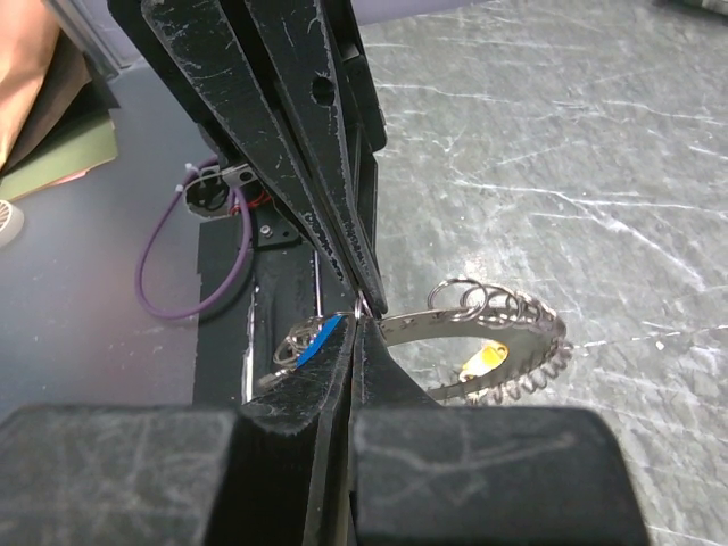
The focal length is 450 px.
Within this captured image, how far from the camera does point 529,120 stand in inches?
20.08

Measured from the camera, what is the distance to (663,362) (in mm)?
367

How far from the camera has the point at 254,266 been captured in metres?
0.462

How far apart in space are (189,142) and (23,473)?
1.966 ft

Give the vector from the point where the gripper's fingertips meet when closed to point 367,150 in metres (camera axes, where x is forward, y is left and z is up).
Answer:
(0.053, -0.003, 0.073)

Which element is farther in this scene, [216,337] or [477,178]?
[477,178]

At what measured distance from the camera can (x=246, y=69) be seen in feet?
0.456

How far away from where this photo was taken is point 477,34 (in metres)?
0.594

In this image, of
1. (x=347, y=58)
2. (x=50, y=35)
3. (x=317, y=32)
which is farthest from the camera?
(x=50, y=35)

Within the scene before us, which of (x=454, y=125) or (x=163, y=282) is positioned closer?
(x=163, y=282)

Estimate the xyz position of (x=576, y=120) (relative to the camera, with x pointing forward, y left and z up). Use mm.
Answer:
(500, -229, 170)

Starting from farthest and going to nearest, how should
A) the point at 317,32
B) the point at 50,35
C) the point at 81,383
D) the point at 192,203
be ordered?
the point at 50,35 > the point at 192,203 > the point at 81,383 > the point at 317,32

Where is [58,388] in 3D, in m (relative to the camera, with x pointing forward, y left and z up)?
(0.430, 0.305, -0.114)

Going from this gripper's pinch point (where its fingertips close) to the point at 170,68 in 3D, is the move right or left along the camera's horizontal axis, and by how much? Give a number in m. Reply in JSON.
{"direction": "left", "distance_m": 0.060}

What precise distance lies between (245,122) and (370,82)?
0.061 m

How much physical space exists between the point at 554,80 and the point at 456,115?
12.8 cm

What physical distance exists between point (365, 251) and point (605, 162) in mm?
409

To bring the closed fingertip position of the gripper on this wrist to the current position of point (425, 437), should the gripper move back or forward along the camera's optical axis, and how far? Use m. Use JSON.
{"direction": "back", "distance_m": 0.117}

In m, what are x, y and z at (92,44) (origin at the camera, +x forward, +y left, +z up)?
(0.632, 0.400, 0.323)

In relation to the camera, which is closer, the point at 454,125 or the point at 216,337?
the point at 216,337

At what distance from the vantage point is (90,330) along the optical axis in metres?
0.456

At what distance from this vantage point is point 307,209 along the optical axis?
15.6 cm

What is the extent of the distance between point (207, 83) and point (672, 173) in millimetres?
476

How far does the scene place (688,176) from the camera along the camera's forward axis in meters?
0.446

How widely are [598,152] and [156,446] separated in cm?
53.1

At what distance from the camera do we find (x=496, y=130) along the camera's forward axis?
0.510 meters

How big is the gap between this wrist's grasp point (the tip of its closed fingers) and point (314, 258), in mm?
319
